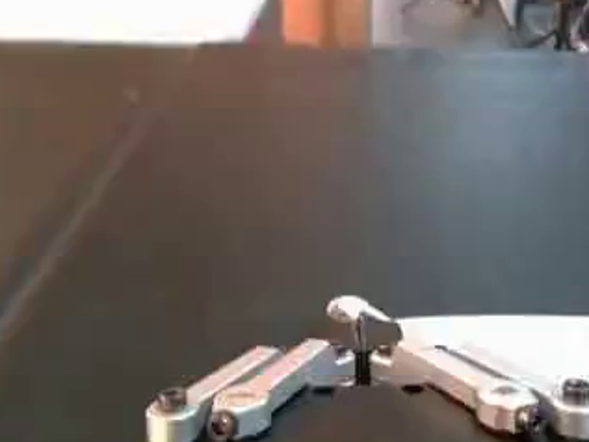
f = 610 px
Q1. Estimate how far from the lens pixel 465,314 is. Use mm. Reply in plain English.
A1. Relative to the camera, pixel 465,314 sits at a depth of 263 millimetres.

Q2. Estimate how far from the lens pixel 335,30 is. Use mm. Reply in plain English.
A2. Relative to the camera, pixel 335,30 sits at a depth of 1011 millimetres.

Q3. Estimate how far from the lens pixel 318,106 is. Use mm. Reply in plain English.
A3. Relative to the camera, pixel 318,106 sits at a depth of 428 millimetres.

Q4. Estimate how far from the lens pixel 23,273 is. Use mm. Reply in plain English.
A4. Relative to the camera, pixel 23,273 sits at a depth of 293 millimetres.

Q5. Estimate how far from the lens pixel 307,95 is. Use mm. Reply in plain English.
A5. Relative to the camera, pixel 307,95 sits at a depth of 443 millimetres.

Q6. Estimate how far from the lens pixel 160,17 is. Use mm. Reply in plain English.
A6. Relative to the camera, pixel 160,17 sits at a depth of 601 millimetres.

